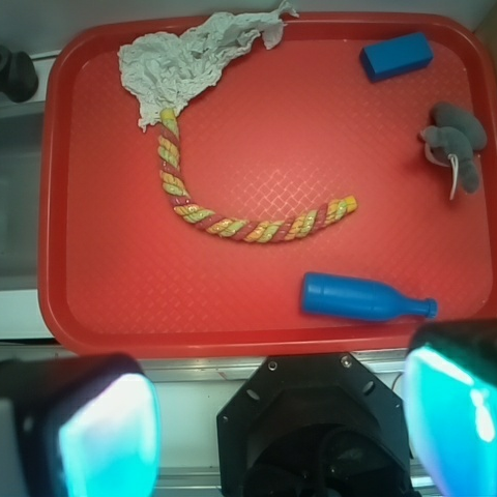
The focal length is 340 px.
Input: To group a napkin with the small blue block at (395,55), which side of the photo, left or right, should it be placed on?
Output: right
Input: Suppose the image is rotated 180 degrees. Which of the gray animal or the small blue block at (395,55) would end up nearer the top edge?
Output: the gray animal
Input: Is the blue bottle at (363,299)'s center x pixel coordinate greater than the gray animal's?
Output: no
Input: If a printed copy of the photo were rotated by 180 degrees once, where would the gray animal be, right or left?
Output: left
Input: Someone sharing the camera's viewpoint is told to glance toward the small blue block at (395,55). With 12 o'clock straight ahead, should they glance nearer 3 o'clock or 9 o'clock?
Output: 3 o'clock
